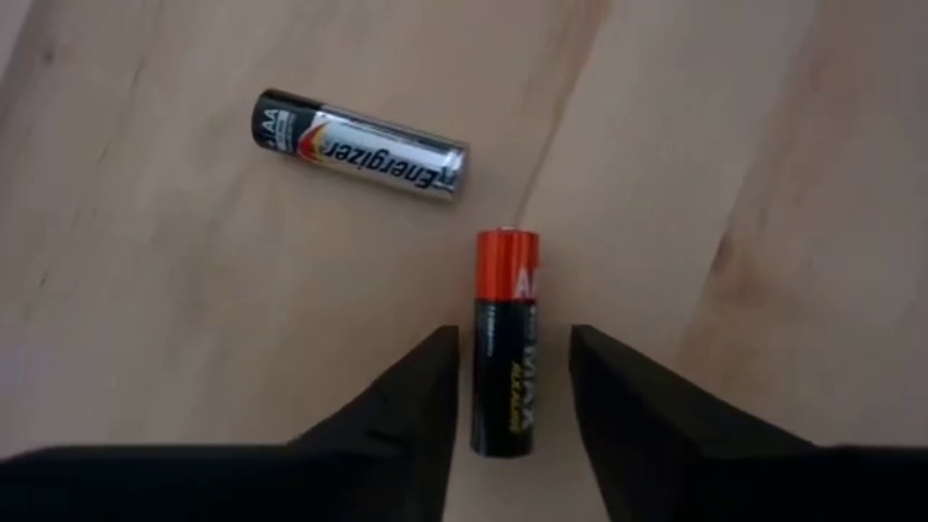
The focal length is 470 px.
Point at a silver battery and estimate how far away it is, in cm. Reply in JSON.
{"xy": [364, 145], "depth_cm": 10.4}
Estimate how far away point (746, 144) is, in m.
0.113
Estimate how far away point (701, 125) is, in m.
0.113
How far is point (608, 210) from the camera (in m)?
0.113
